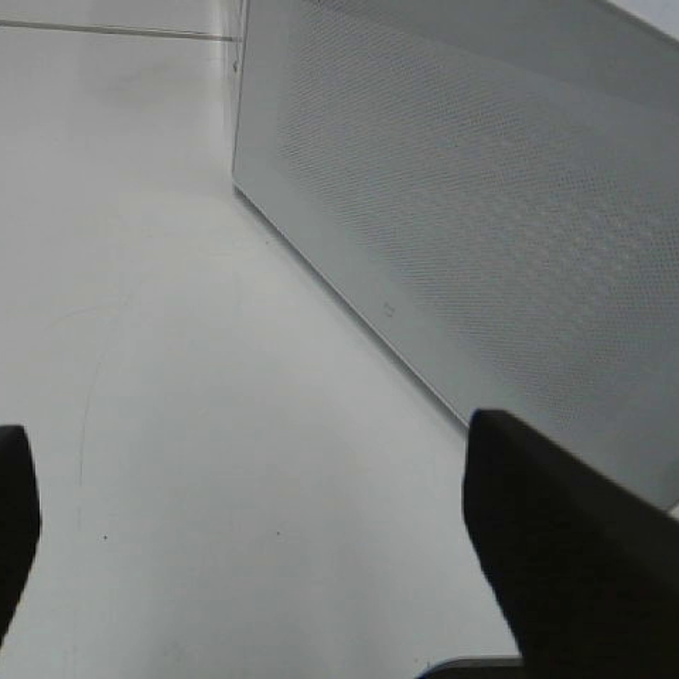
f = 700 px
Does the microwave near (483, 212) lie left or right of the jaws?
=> right
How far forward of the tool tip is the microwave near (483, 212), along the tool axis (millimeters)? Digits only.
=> 222
